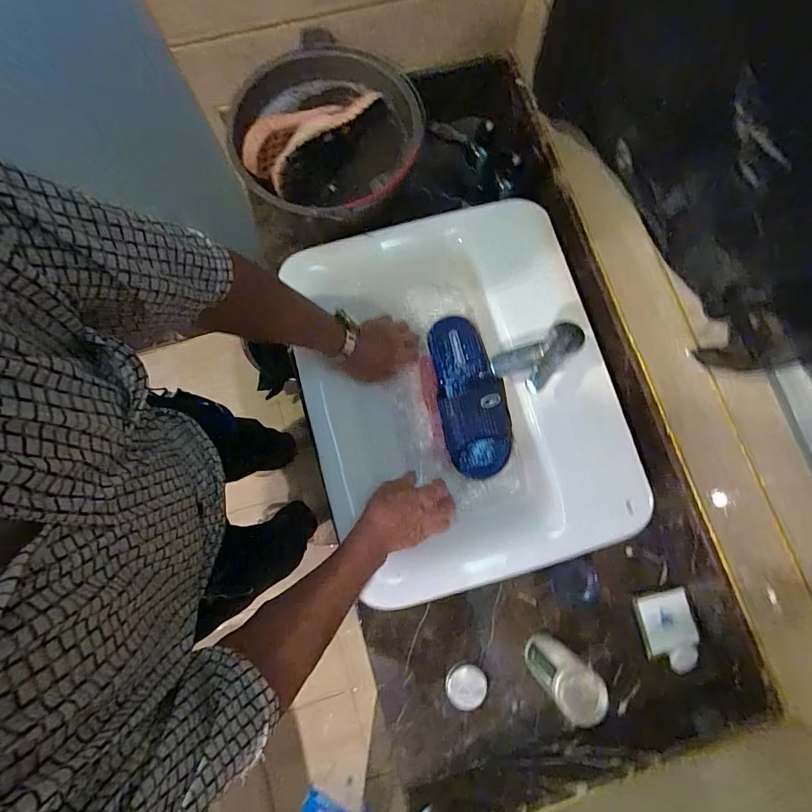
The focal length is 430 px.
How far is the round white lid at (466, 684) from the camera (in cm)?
65.7
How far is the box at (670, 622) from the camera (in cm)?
66.9
